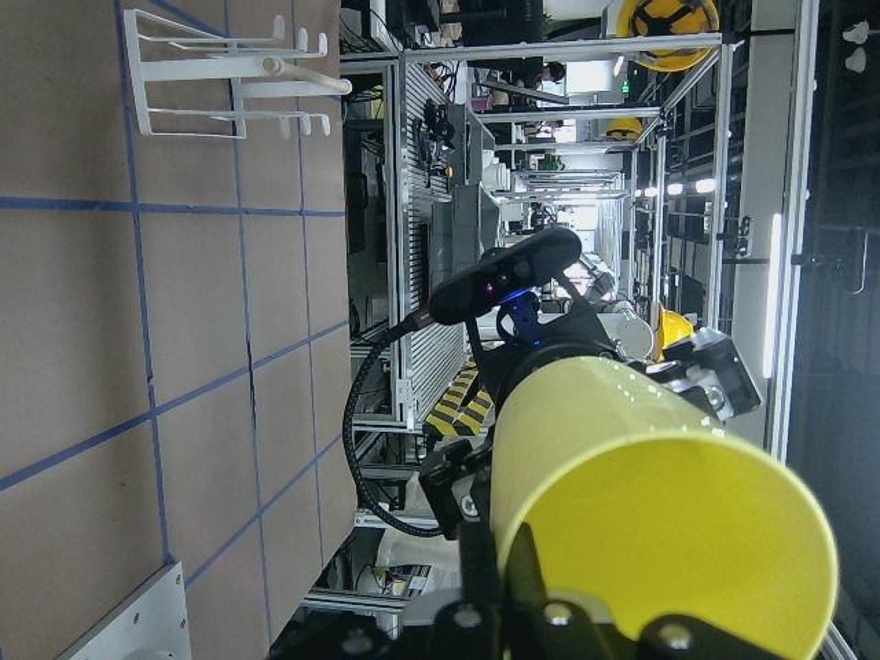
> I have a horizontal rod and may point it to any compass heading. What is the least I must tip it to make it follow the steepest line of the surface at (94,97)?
about 0°
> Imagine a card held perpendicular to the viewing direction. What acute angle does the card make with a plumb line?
about 11°
